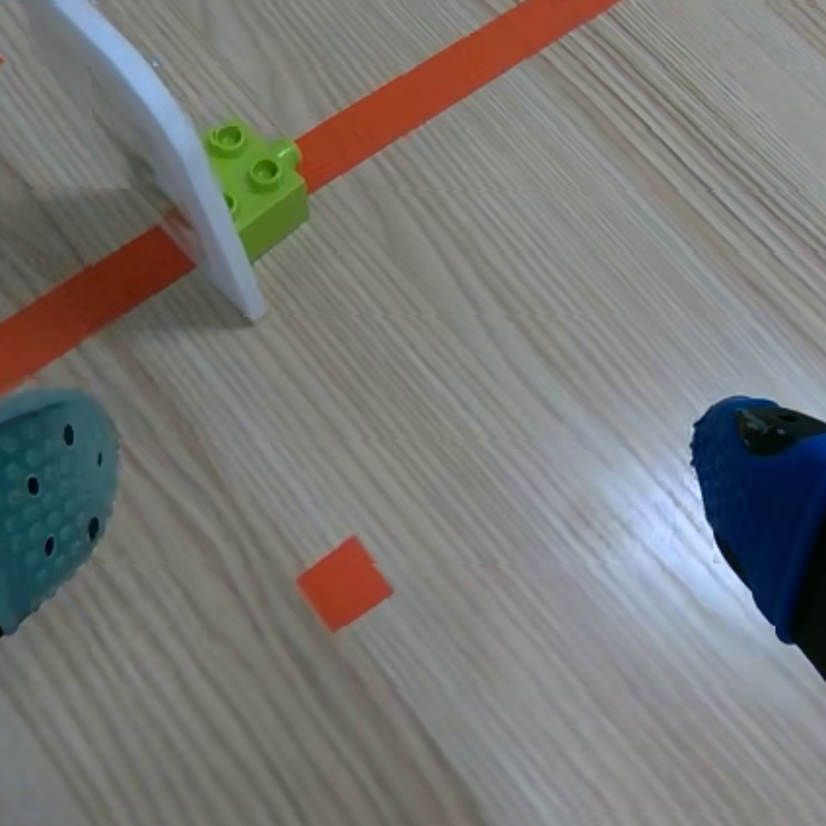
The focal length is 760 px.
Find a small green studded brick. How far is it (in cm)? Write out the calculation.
Position in the image: (255, 170)
Endpoints: (240, 121), (285, 235)
Apparent size = √((285 - 240)² + (235 - 121)²) = 123 px
Physical size ≈ 3.5 cm
Depth = focal length · physical size / apparent size = 760 · 3.5 / 123 = 21.6 cm
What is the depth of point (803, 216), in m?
0.252
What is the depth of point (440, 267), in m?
0.239
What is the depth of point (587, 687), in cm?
20.5
